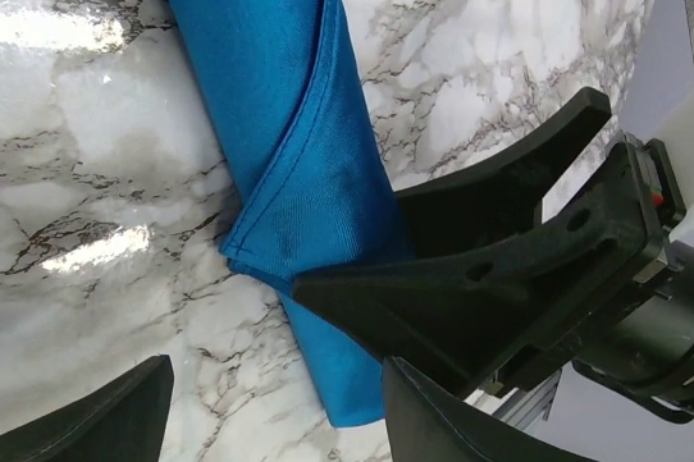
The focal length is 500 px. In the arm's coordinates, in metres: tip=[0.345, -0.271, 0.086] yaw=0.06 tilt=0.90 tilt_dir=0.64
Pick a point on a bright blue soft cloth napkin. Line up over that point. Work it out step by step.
Bright blue soft cloth napkin: at (272, 51)
Spot straight below the gripper: (151, 302)
Gap right in the picture ≈ 0.031 m
Gap up in the picture ≈ 0.085 m
Picture right, in the arm's axes = (cos(yaw), sin(yaw)) = (cos(0.06), sin(0.06)) = (0.998, 0.060)
Picture up, in the arm's axes = (-sin(yaw), cos(yaw)) = (-0.060, 0.998)
Move = gap right × picture right + gap up × picture up = 0.031 × (0.998, 0.060) + 0.085 × (-0.060, 0.998) = (0.026, 0.087) m
Goal = tip + move = (0.345, -0.271) + (0.026, 0.087) = (0.371, -0.184) m
Length of the move = √(0.026² + 0.087²) = 0.091 m
Lined up already (within 0.02 m)? 0.091 ≥ 0.02, so no
